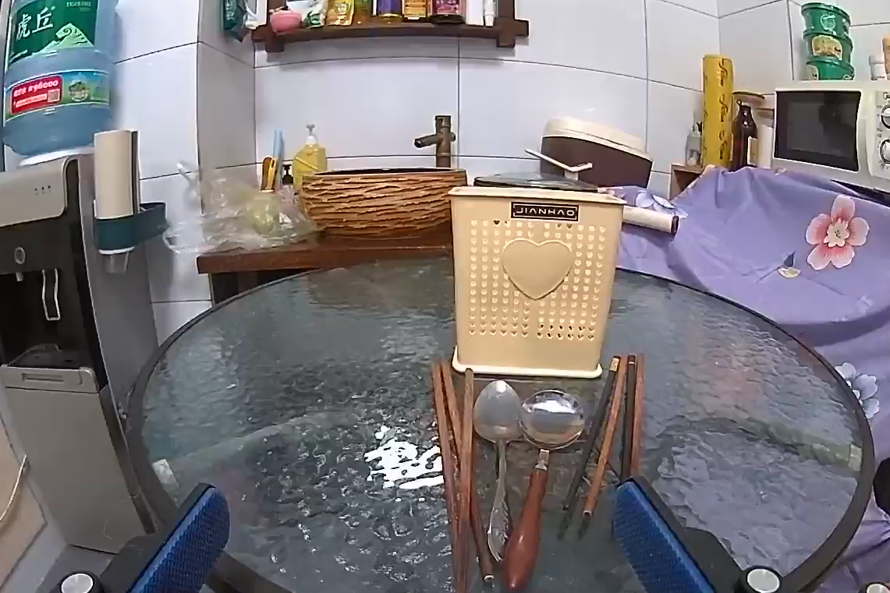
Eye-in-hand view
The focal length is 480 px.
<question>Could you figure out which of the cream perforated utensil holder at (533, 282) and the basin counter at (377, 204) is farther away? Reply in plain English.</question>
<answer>Looking at the cream perforated utensil holder at (533, 282) and the basin counter at (377, 204), the one further back is the basin counter.</answer>
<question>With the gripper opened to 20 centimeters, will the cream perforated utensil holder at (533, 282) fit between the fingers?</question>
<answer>yep</answer>
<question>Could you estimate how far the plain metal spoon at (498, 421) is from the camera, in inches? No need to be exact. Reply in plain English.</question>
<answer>The plain metal spoon at (498, 421) appears at a camera distance of 13 inches.</answer>
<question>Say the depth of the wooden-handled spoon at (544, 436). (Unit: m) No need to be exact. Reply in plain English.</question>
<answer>The distance from the camera to the wooden-handled spoon at (544, 436) is 0.31 meters.</answer>
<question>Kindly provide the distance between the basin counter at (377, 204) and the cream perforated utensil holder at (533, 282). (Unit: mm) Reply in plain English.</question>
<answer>The real-world distance between the basin counter at (377, 204) and the cream perforated utensil holder at (533, 282) is approximately 636 millimeters.</answer>
